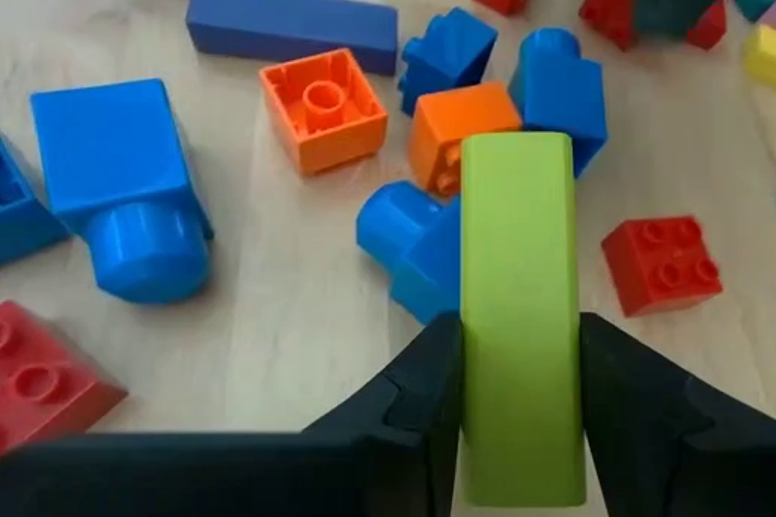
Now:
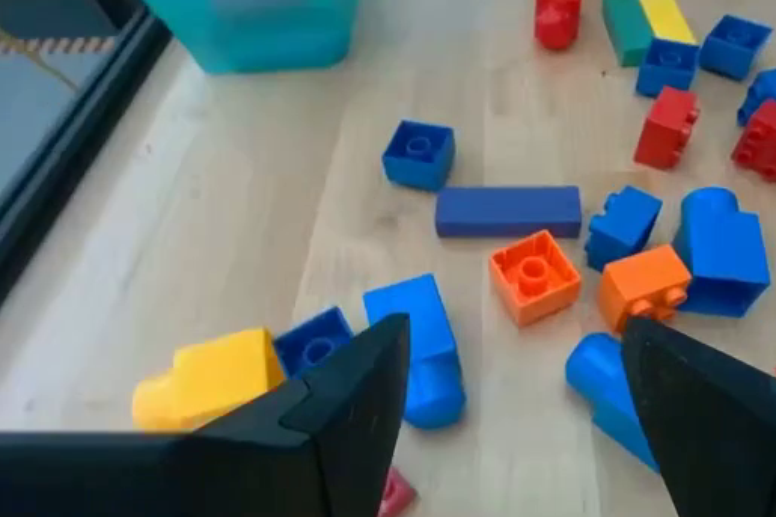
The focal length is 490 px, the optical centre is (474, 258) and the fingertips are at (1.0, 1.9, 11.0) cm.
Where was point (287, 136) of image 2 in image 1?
out of view
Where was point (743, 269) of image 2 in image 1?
[580, 120]
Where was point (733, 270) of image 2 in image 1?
[569, 120]
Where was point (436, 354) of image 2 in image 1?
[156, 192]
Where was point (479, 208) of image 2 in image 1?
[255, 13]
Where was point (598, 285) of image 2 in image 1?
[410, 129]
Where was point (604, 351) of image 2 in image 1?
[408, 204]
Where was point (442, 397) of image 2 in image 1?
[166, 257]
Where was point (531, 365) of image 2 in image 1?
[316, 226]
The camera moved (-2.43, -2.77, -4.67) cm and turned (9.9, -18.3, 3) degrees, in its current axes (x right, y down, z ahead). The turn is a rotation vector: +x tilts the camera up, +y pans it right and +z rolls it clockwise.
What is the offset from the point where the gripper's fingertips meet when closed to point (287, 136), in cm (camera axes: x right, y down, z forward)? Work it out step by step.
Match in image 1: out of view, so can't triangulate
Depth by eye ~ 31.5 cm
Right of the camera = (x - centre x) * depth / focal length = (287 - 474) * 31.5 / 490 = -12.0 cm
Down from the camera = (y - centre y) * depth / focal length = (136 - 258) * 31.5 / 490 = -7.8 cm
Offset = (right, down, depth) - fingertips = (-12.0, -7.8, 31.5) - (1.0, 1.9, 11.0) = (-13.0, -9.7, 20.5) cm
Between the fingers? no
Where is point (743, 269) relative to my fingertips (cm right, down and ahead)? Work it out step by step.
Match in image 1: (580, 120)
Lens distortion: small
Corrected for the turn = (580, 120) rotated by (-9.9, 18.3, -3) degrees = (749, 187)
Shift in y = 187 - 269 = -82 px
Pixels from centre = 187 - 258 = -71 px
Depth = (focal length * move down - pixels from centre * move ahead) / shift = (490 * (-2.77) - (-71) * (-4.67)) / (-82) = (-1357.3 - 331.57) / (-82) = -1688.87 / (-82) = 20.6 cm
Right of the camera = (x - centre x) * depth / focal length = (743 - 474) * 20.6 / 490 = 11.3 cm
Down from the camera = (y - centre y) * depth / focal length = (269 - 258) * 20.6 / 490 = 0.5 cm
Offset = (right, down, depth) - fingertips = (11.3, 0.5, 20.6) - (1.0, 1.9, 11.0) = (10.3, -1.4, 9.6) cm
Between the fingers? no
